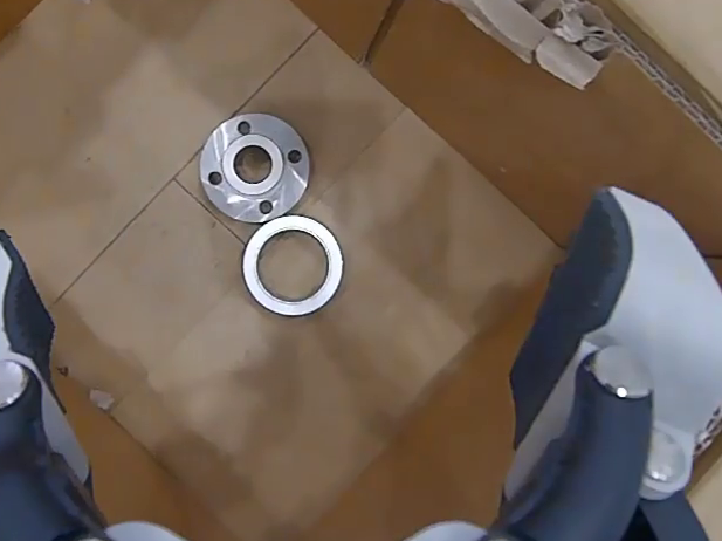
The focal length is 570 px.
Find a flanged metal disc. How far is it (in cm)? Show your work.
Position in the image: (252, 170)
Edge pixels: (200, 168), (309, 168)
Size in pixels = 309 - 200 = 109 px
Physical size ≈ 5.7 cm
Depth = focal length * physical size / size in pixels = 570 * 5.7 / 109 = 29.8 cm
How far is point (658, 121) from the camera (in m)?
0.15
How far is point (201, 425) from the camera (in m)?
0.29
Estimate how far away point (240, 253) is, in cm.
29.8
